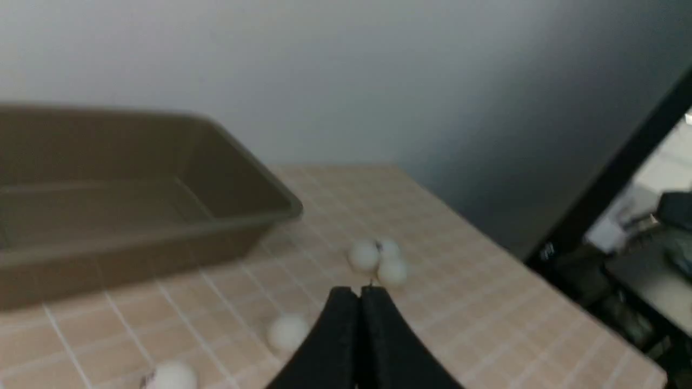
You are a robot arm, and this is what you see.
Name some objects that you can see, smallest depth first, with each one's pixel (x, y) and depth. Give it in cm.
white ball: [287, 333]; 46.7 cm
brown bin: [74, 183]; 53.4 cm
white ball: [392, 272]; 60.6 cm
white ball: [364, 256]; 61.4 cm
white ball: [388, 248]; 64.9 cm

